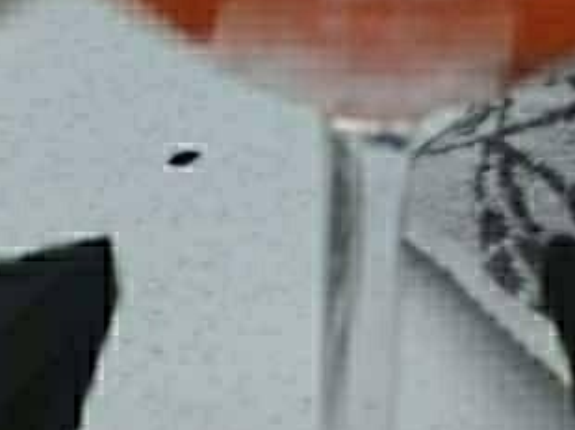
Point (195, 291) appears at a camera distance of twenty-eight centimetres.
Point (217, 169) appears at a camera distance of thirty-three centimetres.
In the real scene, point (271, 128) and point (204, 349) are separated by eleven centimetres, point to point.
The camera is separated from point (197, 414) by twenty-four centimetres.
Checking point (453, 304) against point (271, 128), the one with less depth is point (453, 304).
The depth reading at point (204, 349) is twenty-six centimetres.
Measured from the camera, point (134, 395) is twenty-five centimetres away.
